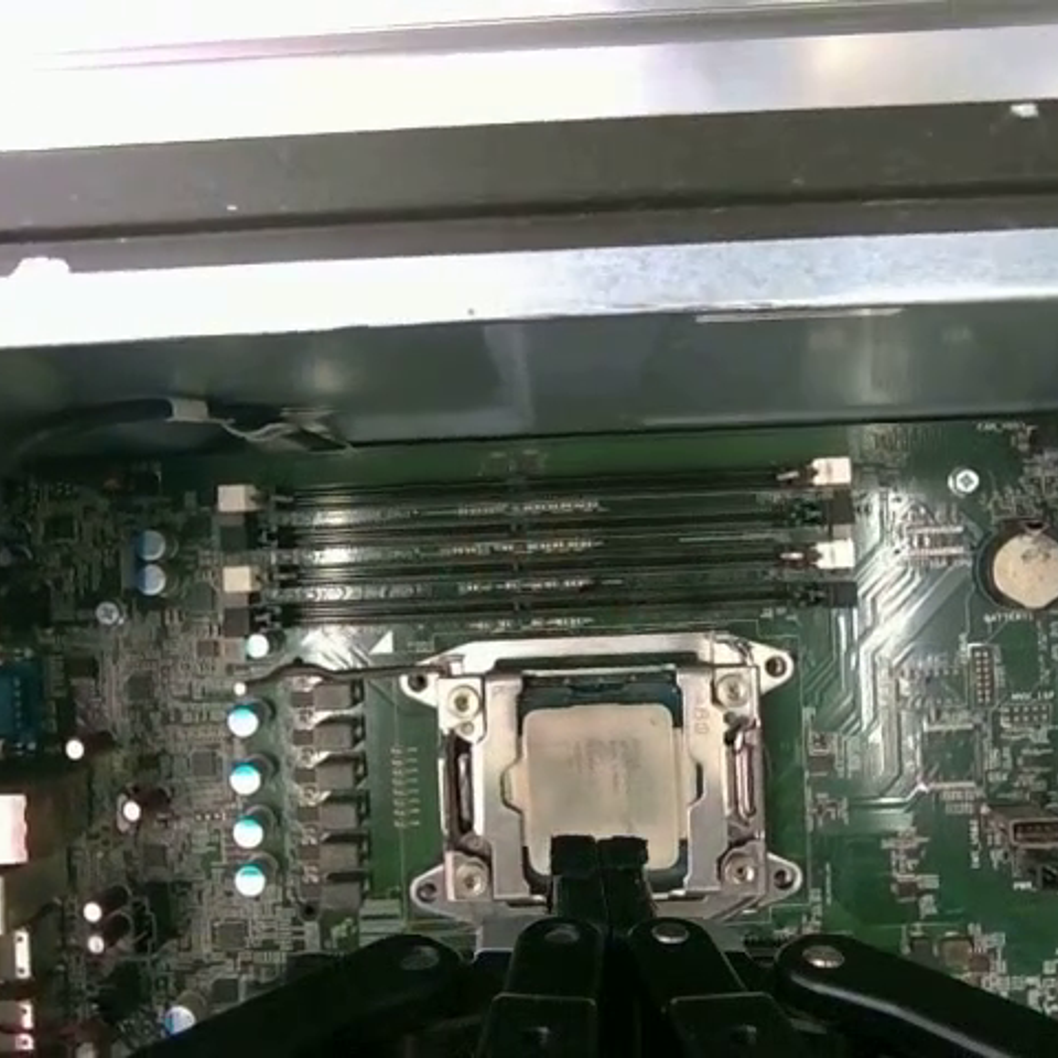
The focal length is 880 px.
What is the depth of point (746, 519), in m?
0.227
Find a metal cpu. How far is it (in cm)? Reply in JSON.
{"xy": [596, 737], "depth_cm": 22.2}
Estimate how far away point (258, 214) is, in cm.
8.2
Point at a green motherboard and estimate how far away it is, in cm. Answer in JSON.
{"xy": [957, 772], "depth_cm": 22.8}
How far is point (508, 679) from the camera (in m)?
0.223
